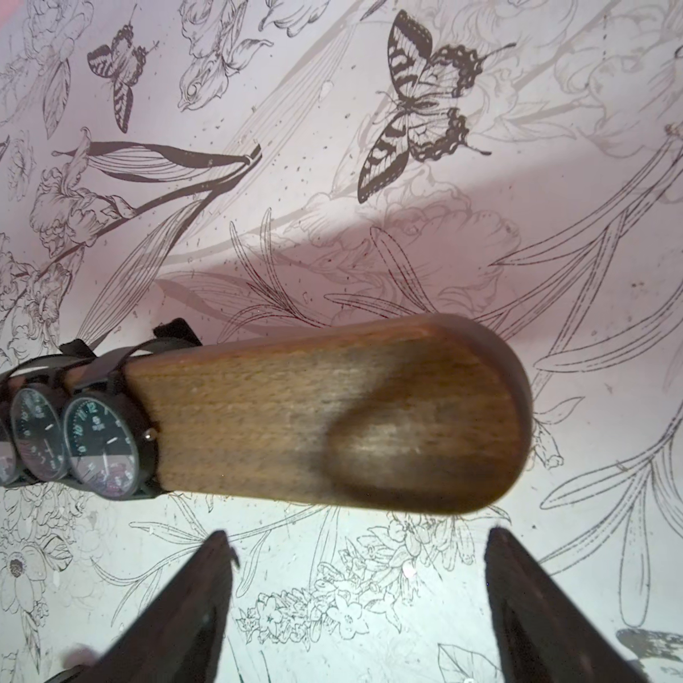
Question: Need to align with the brown wooden stand seen at 293,426: what's my horizontal and vertical correction? Give it in mm.
Answer: left by 20 millimetres and up by 15 millimetres

Question: Would the brown wooden stand seen at 293,426 remain out ahead of the end effector after it moves 60 millimetres forward?
Answer: nope

